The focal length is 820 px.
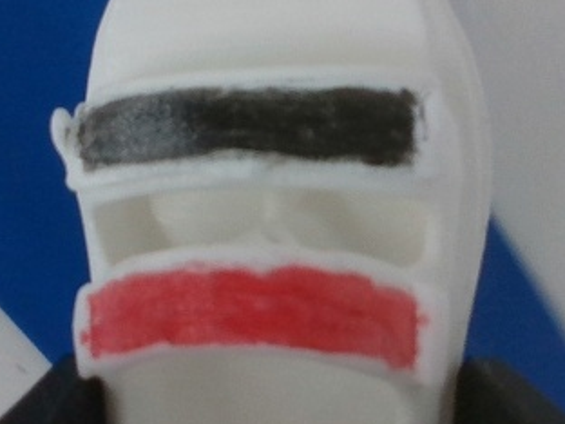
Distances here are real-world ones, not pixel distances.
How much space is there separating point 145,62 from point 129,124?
1.1cm

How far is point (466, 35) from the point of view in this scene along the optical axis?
0.181m

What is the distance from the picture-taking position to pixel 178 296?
104mm

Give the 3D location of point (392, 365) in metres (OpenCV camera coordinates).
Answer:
(0.014, 0.020, 0.106)

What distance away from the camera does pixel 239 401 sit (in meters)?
0.106

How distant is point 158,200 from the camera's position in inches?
4.37

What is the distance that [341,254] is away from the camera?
10.6cm

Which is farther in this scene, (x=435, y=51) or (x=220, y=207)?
(x=435, y=51)

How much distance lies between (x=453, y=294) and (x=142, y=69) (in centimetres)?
7.4

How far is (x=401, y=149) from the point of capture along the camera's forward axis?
10.6 centimetres

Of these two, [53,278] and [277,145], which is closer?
[277,145]

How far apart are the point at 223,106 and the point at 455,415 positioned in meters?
0.054

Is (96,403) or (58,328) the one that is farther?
(58,328)

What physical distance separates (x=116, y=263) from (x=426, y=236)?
45 millimetres

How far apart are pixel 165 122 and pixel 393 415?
0.161 feet

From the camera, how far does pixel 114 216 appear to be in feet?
0.375

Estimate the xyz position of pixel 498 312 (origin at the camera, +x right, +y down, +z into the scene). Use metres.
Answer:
(0.051, 0.024, 0.200)

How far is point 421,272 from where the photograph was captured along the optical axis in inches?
4.53

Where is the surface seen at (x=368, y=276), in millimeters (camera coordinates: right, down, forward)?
(11, 8, 106)

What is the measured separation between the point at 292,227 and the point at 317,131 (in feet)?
0.043

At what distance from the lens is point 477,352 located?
0.203m
